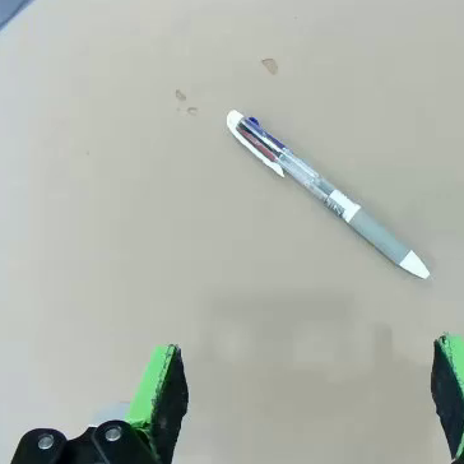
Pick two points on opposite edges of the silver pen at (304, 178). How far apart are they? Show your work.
Actual size ≈ 14.1 cm
Edge pixels: (228, 115), (424, 278)
Apparent size = √((424 − 228)² + (278 − 115)²) = 255 px
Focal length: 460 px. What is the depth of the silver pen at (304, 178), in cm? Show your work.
Distance = focal length × actual size ÷ apparent size = 460 × 14.1 ÷ 255 = 25.4 cm
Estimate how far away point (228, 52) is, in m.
0.269
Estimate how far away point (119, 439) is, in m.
0.092
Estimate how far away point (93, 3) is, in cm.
28.9
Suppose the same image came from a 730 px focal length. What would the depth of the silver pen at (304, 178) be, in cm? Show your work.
Distance = focal length × actual size ÷ apparent size = 730 × 14.1 ÷ 255 = 40.4 cm
